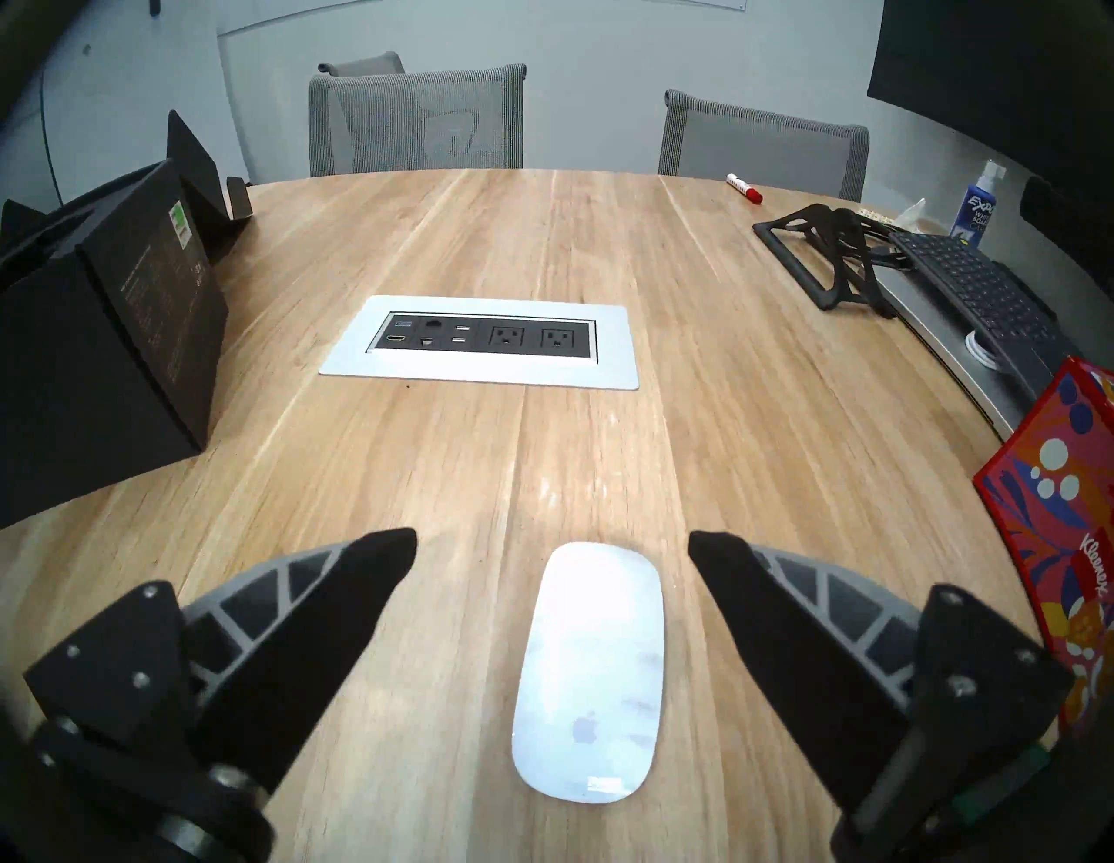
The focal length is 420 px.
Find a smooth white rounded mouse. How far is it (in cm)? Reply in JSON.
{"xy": [591, 674], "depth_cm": 16.2}
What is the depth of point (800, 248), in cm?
53.4
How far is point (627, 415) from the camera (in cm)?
29.4
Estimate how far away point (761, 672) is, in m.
0.08
